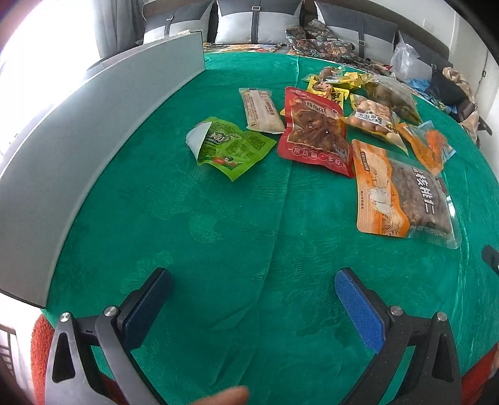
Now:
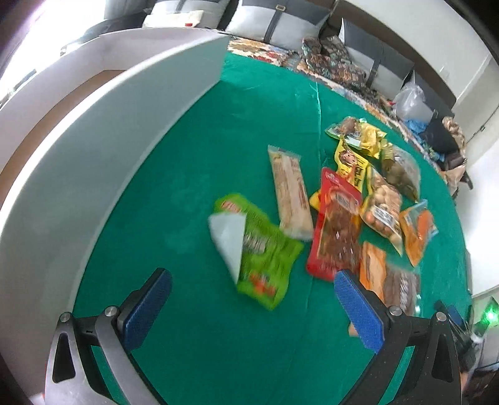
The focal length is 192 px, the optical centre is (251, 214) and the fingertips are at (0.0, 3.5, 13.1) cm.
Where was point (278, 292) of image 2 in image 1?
[241, 165]
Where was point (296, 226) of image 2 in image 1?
[262, 124]
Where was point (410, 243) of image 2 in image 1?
[421, 152]
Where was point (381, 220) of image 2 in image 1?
[368, 120]
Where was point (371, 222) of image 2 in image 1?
[357, 124]
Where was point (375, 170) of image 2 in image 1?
[359, 96]
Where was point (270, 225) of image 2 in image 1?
[238, 128]
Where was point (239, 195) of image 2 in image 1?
[210, 117]
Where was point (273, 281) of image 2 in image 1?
[236, 160]
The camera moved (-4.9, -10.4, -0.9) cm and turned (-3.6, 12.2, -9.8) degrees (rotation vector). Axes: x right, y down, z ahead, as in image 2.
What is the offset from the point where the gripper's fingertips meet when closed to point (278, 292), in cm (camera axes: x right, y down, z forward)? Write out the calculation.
Same point in image 1: (241, 165)
Lens distortion: small
Without the rotation = (241, 165) rotated by (3.6, -12.2, 9.8) degrees = (209, 146)
Shift in y = 146 - 292 = -146 px
Pixels from centre = 146 - 214 = -68 px
Depth = (focal length * move down - pixels from centre * move ahead) / shift = (192 * (-10.4) - (-68) * (-0.9)) / (-146) = (-1996.8 - 61.2) / (-146) = -2058 / (-146) = 14.1 cm
Right of the camera: about 2.1 cm
Down from the camera: about 6.1 cm
From the fingertips = (right, down, depth) - fingertips = (2.1, 6.1, 14.1) - (0.0, 3.5, 13.1) = (2.1, 2.6, 1.0) cm
If I closed now, would that point be between the fingertips? no
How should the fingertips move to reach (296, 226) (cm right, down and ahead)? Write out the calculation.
Same point in image 1: (262, 124)
Lens distortion: small
Without the rotation = (262, 124) rotated by (3.6, -12.2, 9.8) degrees = (238, 108)
Shift in y = 108 - 226 = -118 px
Pixels from centre = 108 - 214 = -106 px
Depth = (focal length * move down - pixels from centre * move ahead) / shift = (192 * (-10.4) - (-106) * (-0.9)) / (-118) = (-1996.8 - 95.4) / (-118) = -2092.2 / (-118) = 17.7 cm
Right of the camera = (x - centre x) * depth / focal length = (296 - 251) * 17.7 / 192 = 4.1 cm
Down from the camera = (y - centre y) * depth / focal length = (226 - 214) * 17.7 / 192 = 1.1 cm
From the fingertips = (right, down, depth) - fingertips = (4.1, 1.1, 17.7) - (0.0, 3.5, 13.1) = (4.1, -2.4, 4.6) cm
If I closed now, would that point be between the fingertips? no
